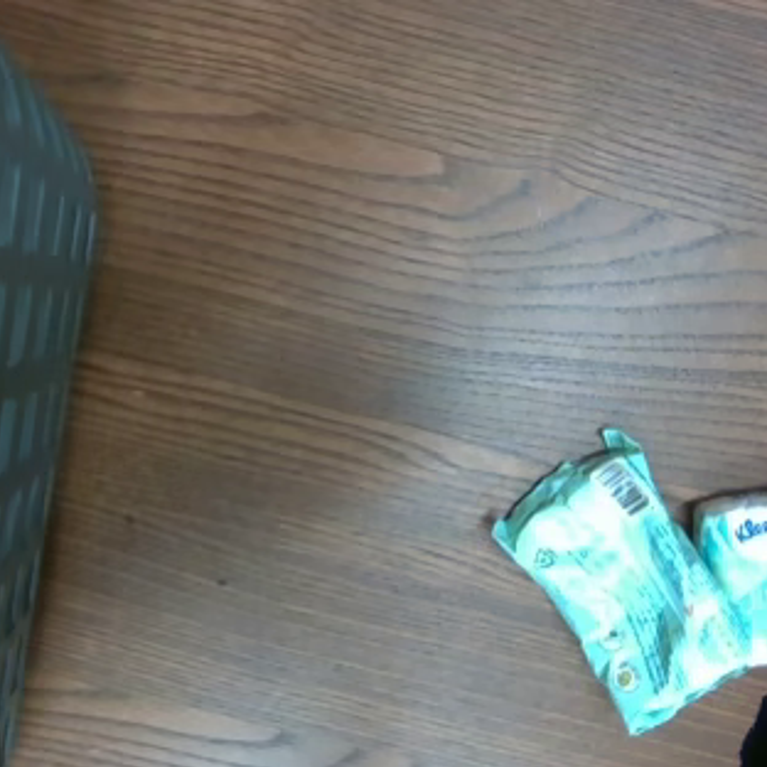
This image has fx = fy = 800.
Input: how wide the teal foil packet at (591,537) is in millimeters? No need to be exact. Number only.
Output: 64
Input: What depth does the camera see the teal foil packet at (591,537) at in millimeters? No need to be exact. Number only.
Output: 358
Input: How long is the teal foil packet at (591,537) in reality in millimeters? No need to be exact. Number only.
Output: 116
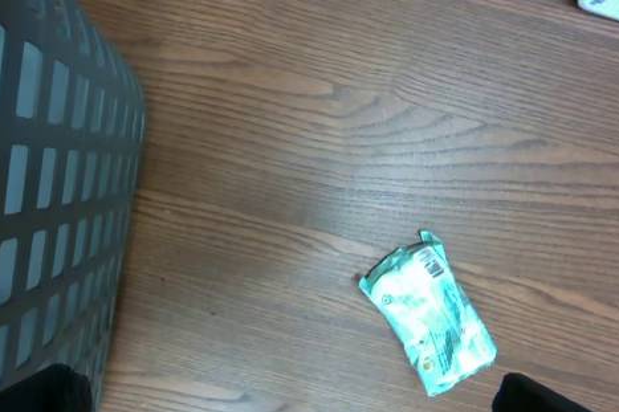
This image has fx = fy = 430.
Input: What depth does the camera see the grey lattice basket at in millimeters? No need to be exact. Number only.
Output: 173
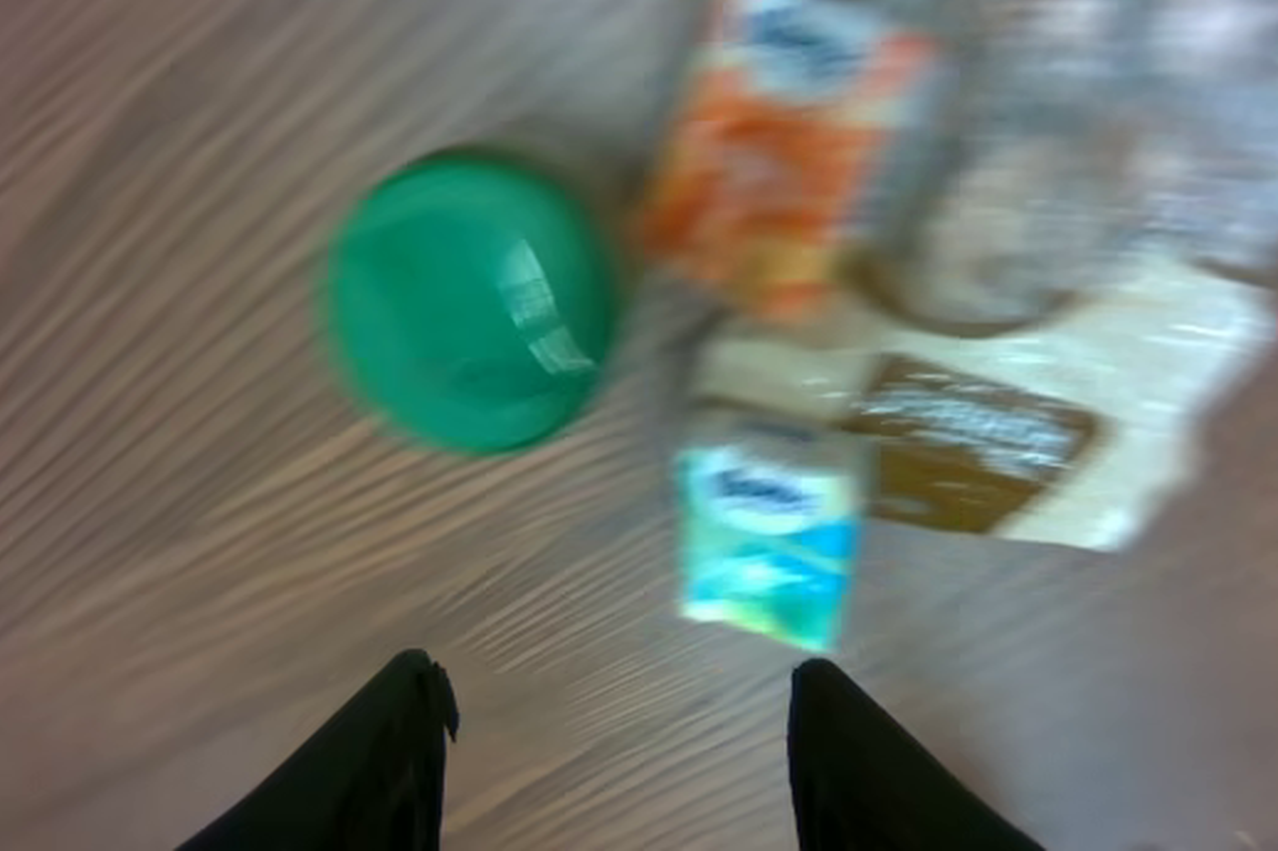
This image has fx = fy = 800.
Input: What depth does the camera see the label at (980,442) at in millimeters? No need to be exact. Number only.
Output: 230
